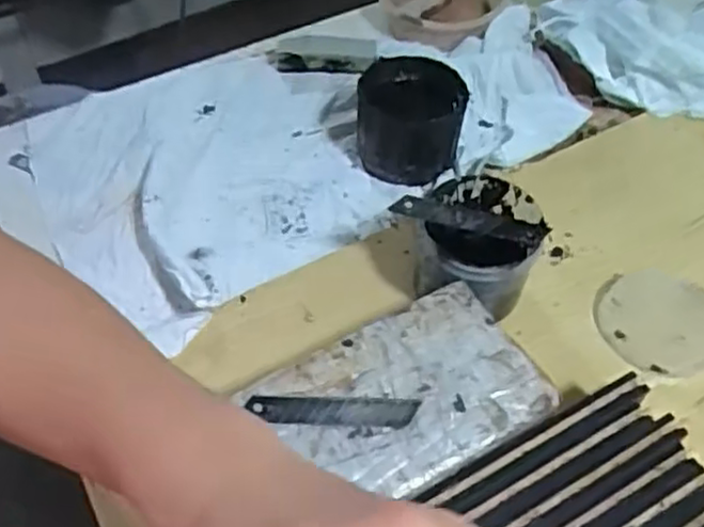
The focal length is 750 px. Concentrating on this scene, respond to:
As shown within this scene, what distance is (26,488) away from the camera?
107.3cm

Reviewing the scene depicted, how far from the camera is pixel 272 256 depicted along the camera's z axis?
23.50 inches

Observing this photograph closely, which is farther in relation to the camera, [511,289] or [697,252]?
[697,252]

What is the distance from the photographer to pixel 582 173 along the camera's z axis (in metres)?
0.633

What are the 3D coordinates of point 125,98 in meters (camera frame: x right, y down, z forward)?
(-0.211, -0.154, 0.691)

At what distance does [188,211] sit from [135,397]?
35.3cm

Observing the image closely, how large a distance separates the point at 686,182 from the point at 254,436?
503 millimetres

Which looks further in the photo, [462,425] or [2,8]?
[2,8]

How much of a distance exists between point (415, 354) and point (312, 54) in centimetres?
36.5

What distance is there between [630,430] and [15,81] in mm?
1374

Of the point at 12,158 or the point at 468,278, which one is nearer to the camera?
the point at 468,278

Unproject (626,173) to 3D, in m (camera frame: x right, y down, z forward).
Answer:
(0.226, -0.075, 0.636)

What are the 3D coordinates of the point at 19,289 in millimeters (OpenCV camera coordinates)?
(-144, 11, 318)

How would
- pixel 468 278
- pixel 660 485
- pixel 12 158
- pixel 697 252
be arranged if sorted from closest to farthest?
pixel 660 485, pixel 468 278, pixel 697 252, pixel 12 158

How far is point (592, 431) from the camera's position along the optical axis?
1.426 feet

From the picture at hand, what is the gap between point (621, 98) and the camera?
0.694m

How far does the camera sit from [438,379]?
17.30 inches

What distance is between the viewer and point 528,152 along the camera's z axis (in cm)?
66.1

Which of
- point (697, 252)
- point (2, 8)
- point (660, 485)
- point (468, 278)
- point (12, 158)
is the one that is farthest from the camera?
point (2, 8)

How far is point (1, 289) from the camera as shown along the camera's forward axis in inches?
12.46

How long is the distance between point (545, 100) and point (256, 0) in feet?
3.240

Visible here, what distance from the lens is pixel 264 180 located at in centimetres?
62.7

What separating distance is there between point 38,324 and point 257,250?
1.010 ft
